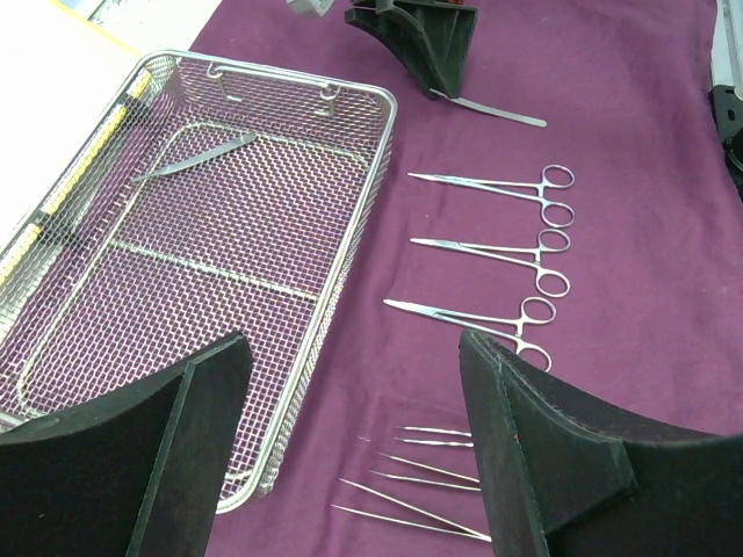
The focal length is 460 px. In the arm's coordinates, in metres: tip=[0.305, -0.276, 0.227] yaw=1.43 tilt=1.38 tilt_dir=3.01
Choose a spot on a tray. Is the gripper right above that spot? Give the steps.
Tray: pixel (124, 273)
Where the gripper would land: (375, 446)
Gap right in the picture ≈ -0.219 m
Gap up in the picture ≈ 0.146 m
Picture right, in the arm's axes = (cos(yaw), sin(yaw)) = (cos(1.43), sin(1.43)) = (0.140, 0.990)
Picture up, in the arm's axes = (-sin(yaw), cos(yaw)) = (-0.990, 0.140)
Move = gap right × picture right + gap up × picture up = -0.219 × (0.140, 0.990) + 0.146 × (-0.990, 0.140) = (-0.175, -0.196) m
New position = tip + move = (0.305, -0.276) + (-0.175, -0.196) = (0.130, -0.472) m
Distance to move = √((-0.175)² + (-0.196)²) = 0.263 m
Lined up (within 0.02 m)? 0.263 ≥ 0.02, so no
